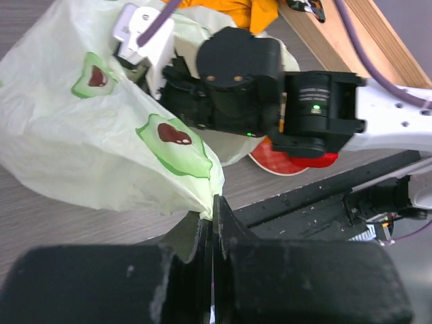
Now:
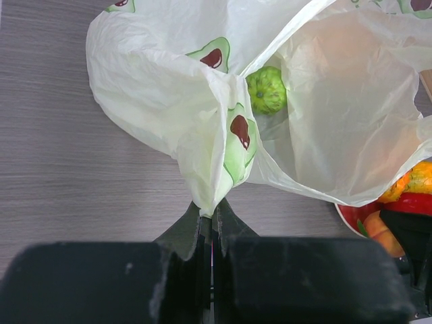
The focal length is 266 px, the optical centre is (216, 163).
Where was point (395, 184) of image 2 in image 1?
hidden
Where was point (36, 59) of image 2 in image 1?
out of view
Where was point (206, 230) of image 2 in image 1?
on the gripper
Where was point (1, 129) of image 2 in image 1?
out of view
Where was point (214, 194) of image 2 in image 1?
moved
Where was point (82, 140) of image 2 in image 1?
out of view
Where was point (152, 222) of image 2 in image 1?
[77, 214]
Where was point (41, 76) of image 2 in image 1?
out of view
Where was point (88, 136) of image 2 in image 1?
out of view
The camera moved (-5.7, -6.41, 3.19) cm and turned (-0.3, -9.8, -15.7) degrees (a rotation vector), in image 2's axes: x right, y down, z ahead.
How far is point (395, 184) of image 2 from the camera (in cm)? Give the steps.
Match in image 1: hidden, so can't triangulate
Depth ≈ 38.0 cm
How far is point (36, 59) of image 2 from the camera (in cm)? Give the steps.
Match in image 1: out of view, so can't triangulate
Depth ≈ 37.4 cm
